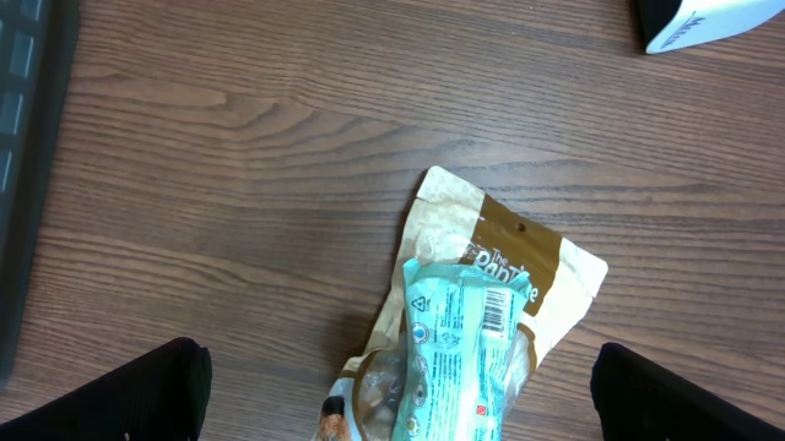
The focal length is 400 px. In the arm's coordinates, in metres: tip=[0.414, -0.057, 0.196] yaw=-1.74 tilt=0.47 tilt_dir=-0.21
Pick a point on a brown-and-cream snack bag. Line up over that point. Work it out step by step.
Brown-and-cream snack bag: pixel (461, 230)
Where the gripper would land: (386, 271)
Error right in the picture ≈ 0.049 m
Error up in the picture ≈ 0.031 m
Picture right, in the arm's axes = (cos(yaw), sin(yaw)) = (cos(-1.74), sin(-1.74)) = (-0.168, -0.986)
Picture up, in the arm's axes = (-sin(yaw), cos(yaw)) = (0.986, -0.168)
Move = error right × picture right + error up × picture up = 0.049 × (-0.168, -0.986) + 0.031 × (0.986, -0.168) = (0.022, -0.054) m
New position = tip + move = (0.414, -0.057) + (0.022, -0.054) = (0.436, -0.111) m
Distance to move = √(0.022² + (-0.054)²) = 0.058 m
Already lined up (within 0.02 m)? 0.058 ≥ 0.02, so no
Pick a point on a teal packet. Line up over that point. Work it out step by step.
Teal packet: pixel (464, 306)
Where the gripper would land: (386, 271)
Error right in the picture ≈ 0.047 m
Error up in the picture ≈ -0.016 m
Picture right, in the arm's axes = (cos(yaw), sin(yaw)) = (cos(-1.74), sin(-1.74)) = (-0.168, -0.986)
Picture up, in the arm's axes = (-sin(yaw), cos(yaw)) = (0.986, -0.168)
Move = error right × picture right + error up × picture up = 0.047 × (-0.168, -0.986) + (-0.016) × (0.986, -0.168) = (-0.024, -0.044) m
New position = tip + move = (0.414, -0.057) + (-0.024, -0.044) = (0.390, -0.101) m
Distance to move = √((-0.024)² + (-0.044)²) = 0.050 m
Already lined up (within 0.02 m)? 0.050 ≥ 0.02, so no
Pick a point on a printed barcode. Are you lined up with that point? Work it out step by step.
Printed barcode: pixel (497, 299)
Where the gripper would land: (386, 271)
Error right in the picture ≈ 0.068 m
Error up in the picture ≈ -0.012 m
Picture right, in the arm's axes = (cos(yaw), sin(yaw)) = (cos(-1.74), sin(-1.74)) = (-0.168, -0.986)
Picture up, in the arm's axes = (-sin(yaw), cos(yaw)) = (0.986, -0.168)
Move = error right × picture right + error up × picture up = 0.068 × (-0.168, -0.986) + (-0.012) × (0.986, -0.168) = (-0.023, -0.065) m
New position = tip + move = (0.414, -0.057) + (-0.023, -0.065) = (0.391, -0.122) m
Distance to move = √((-0.023)² + (-0.065)²) = 0.069 m
Lined up (within 0.02 m)? 0.069 ≥ 0.02, so no
